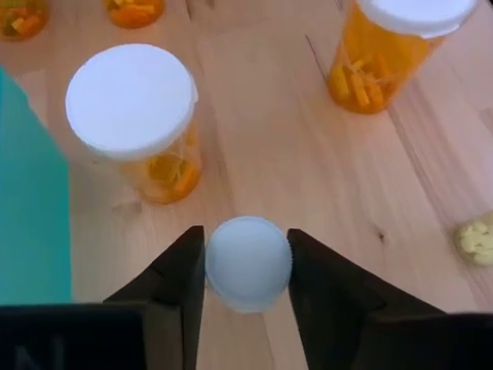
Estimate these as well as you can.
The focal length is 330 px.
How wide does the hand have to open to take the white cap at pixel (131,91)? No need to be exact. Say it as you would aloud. forty-four millimetres
